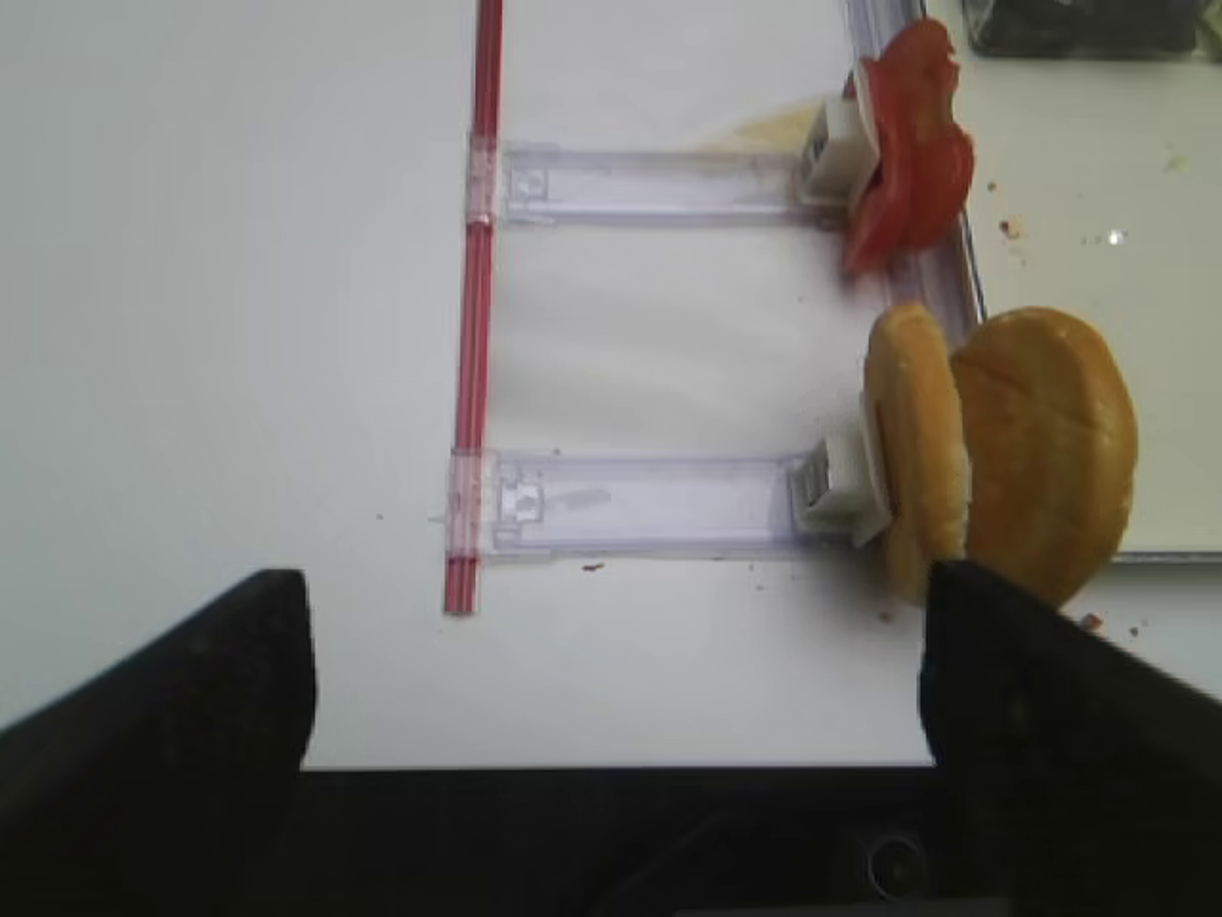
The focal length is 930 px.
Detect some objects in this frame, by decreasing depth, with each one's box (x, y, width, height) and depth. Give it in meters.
- white tray: [926, 0, 296, 562], 0.388 m
- clear plastic rail: [468, 138, 376, 91], 0.380 m
- red plastic strip: [445, 0, 59, 615], 0.360 m
- red tomato slice: [844, 59, 67, 218], 0.333 m
- red tomato slice: [899, 124, 75, 126], 0.328 m
- clear plastic rail: [449, 451, 403, 109], 0.325 m
- bread bun: [951, 308, 187, 298], 0.257 m
- bread bun: [865, 302, 103, 302], 0.249 m

